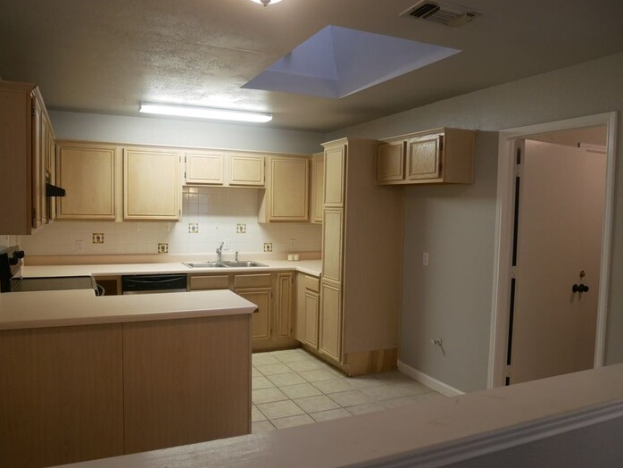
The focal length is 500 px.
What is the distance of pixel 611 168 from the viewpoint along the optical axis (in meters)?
2.85

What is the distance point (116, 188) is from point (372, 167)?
255 cm

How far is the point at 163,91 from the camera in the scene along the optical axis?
4.03m

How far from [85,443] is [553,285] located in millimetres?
3319

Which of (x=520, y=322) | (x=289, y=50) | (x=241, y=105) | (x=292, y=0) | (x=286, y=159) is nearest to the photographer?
(x=292, y=0)

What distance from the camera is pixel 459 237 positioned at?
3.99m

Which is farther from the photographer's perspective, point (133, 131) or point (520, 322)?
point (133, 131)

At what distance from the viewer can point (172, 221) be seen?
5230mm

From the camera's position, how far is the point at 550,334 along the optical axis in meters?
3.78

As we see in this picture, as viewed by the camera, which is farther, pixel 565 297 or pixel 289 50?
pixel 565 297

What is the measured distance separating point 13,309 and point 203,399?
115 cm

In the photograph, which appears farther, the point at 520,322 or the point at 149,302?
the point at 520,322

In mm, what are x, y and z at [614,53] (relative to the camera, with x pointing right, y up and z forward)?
(1700, 1014, 2835)

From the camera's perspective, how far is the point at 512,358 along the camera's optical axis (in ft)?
12.0

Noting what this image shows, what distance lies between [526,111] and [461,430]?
290 centimetres

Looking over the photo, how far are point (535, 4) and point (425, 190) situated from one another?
220 cm

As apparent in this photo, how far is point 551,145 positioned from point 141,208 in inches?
149

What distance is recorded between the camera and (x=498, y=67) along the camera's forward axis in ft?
10.4

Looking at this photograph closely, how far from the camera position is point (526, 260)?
363cm

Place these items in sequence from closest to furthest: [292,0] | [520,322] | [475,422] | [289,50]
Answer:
[475,422] → [292,0] → [289,50] → [520,322]

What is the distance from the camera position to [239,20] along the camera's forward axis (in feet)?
8.12

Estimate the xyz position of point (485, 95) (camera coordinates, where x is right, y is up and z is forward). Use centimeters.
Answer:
(129, 103, 375)

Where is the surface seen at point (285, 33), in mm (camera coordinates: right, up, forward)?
(-140, 1061, 2663)
